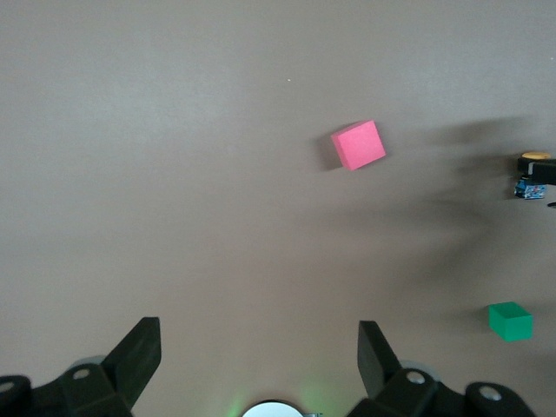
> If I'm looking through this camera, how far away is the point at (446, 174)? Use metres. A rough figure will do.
0.60
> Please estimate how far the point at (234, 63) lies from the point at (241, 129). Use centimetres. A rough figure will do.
10
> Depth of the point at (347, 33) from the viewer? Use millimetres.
537
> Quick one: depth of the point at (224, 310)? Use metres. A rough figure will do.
0.65
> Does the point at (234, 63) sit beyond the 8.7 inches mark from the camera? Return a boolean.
true
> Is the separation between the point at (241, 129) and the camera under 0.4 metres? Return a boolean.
false
